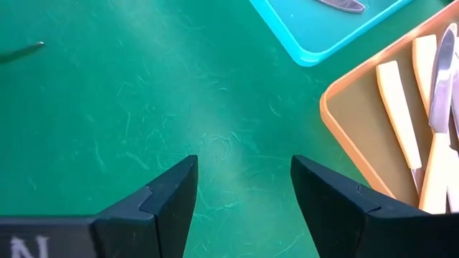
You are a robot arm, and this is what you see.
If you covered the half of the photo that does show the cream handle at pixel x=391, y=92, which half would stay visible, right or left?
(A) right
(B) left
(B)
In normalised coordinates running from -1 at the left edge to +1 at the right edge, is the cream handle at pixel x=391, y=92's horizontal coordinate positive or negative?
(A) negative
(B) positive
(B)
